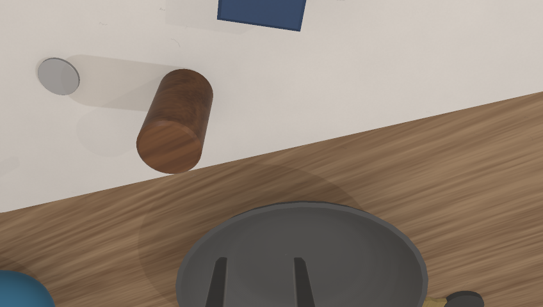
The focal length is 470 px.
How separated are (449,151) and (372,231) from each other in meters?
0.060

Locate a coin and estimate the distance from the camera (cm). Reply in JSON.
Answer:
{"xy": [58, 76], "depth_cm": 21.7}

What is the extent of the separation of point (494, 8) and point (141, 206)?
0.203 meters

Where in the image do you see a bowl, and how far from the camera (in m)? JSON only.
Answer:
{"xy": [329, 250], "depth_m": 0.283}

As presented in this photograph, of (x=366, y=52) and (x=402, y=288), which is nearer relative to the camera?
(x=366, y=52)

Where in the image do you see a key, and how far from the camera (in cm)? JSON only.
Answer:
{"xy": [456, 300], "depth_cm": 31.0}

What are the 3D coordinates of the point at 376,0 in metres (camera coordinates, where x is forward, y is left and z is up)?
(0.199, -0.044, 0.064)

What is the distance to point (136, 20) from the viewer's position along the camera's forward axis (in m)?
0.204

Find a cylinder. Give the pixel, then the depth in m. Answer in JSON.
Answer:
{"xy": [176, 123], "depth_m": 0.179}

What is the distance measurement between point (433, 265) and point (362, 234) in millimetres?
60

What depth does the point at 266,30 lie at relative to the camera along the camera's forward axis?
0.207m

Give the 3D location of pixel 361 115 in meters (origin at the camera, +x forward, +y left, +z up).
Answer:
(0.232, -0.044, 0.019)

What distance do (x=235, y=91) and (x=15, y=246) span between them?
174 mm

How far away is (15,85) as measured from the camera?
0.222 meters

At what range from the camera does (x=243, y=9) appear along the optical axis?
17.0 cm

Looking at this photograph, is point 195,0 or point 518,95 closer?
point 195,0

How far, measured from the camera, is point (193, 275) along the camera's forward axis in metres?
0.271

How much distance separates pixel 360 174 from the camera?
0.835 feet

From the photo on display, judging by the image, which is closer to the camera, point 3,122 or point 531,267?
point 3,122

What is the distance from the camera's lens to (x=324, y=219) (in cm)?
26.8

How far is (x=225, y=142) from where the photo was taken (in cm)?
24.1
